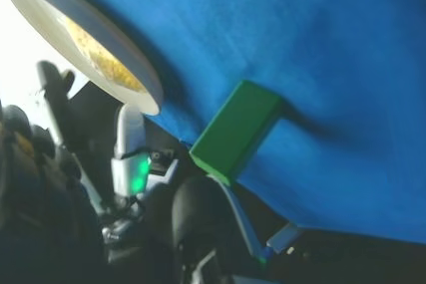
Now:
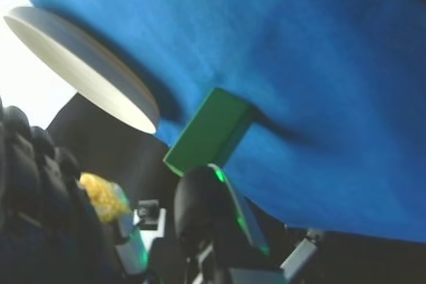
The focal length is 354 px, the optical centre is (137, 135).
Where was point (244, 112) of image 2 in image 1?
[274, 107]
